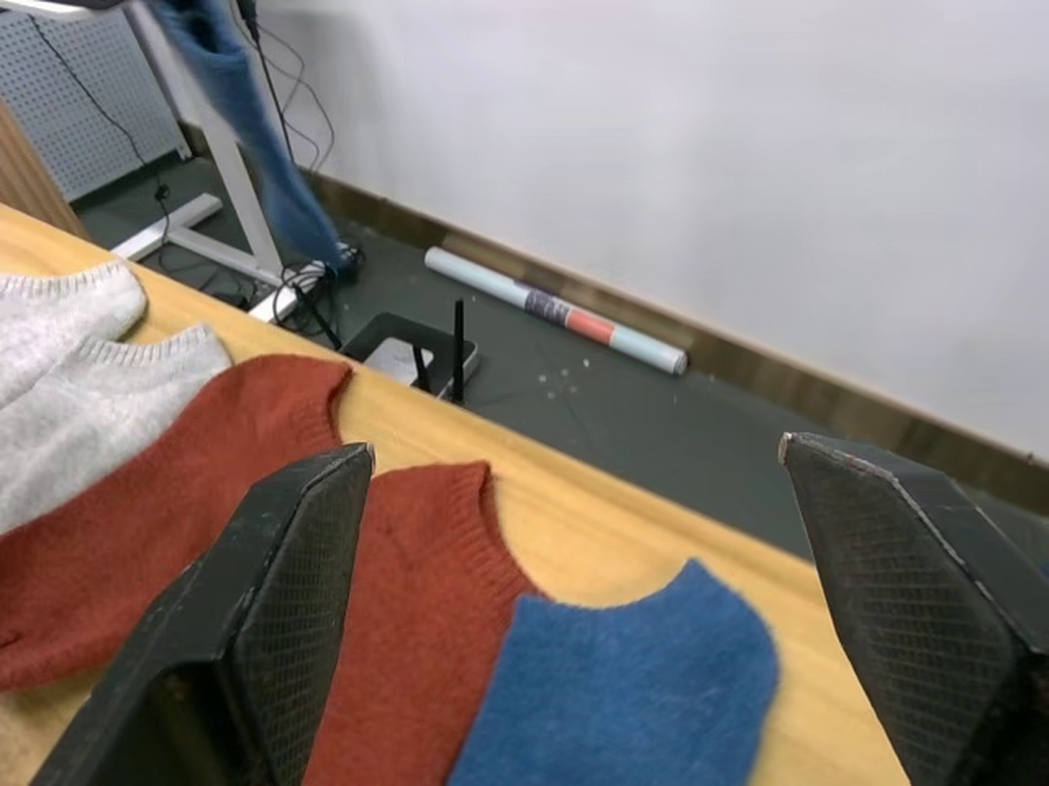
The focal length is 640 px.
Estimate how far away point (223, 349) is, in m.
0.327
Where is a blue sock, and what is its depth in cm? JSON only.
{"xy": [646, 691], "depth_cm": 21.0}
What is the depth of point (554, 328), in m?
1.290
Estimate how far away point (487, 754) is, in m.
0.202
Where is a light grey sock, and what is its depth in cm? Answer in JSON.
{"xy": [100, 408], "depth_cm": 30.1}
